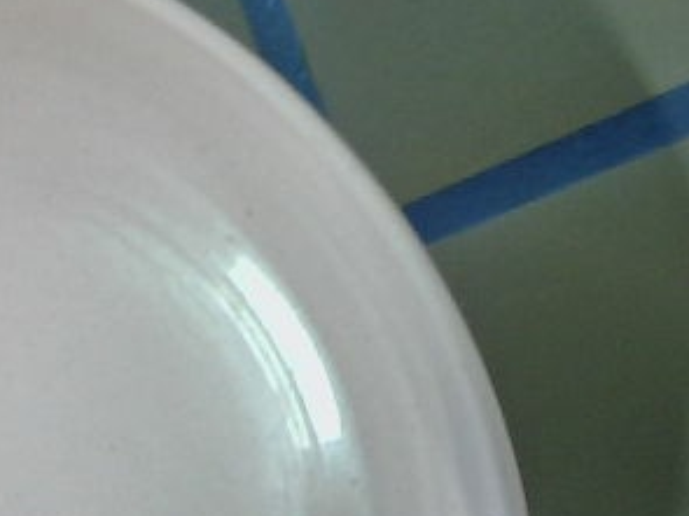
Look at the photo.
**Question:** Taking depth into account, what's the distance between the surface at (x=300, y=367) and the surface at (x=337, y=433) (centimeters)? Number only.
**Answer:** 1.2

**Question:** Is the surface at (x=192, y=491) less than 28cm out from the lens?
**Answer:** yes

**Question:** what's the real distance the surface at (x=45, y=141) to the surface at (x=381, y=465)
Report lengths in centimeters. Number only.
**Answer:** 7.4

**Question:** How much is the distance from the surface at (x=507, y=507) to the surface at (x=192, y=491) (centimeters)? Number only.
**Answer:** 5.7

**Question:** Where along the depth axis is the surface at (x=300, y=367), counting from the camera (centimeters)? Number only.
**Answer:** 17.5

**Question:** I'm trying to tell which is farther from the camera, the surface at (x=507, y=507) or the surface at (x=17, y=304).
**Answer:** surface at (x=17, y=304)

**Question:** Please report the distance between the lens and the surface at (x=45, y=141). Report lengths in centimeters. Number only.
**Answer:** 17.6

